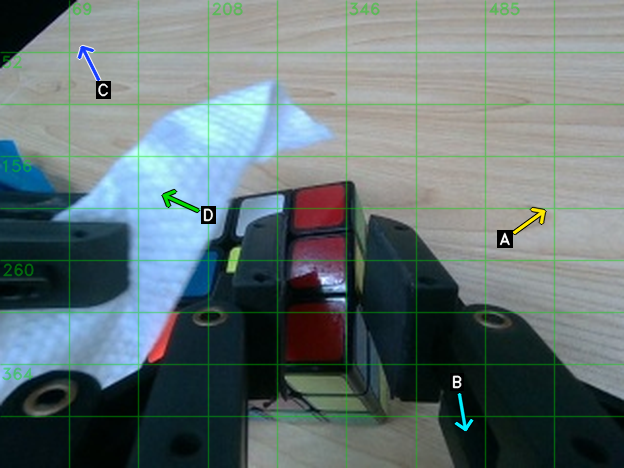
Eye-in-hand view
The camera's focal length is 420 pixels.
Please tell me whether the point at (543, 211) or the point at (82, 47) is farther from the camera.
The point at (82, 47)
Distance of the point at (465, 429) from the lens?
About 6.8 cm
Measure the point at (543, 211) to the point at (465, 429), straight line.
About 12.3 cm
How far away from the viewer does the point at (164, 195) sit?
About 11.5 cm
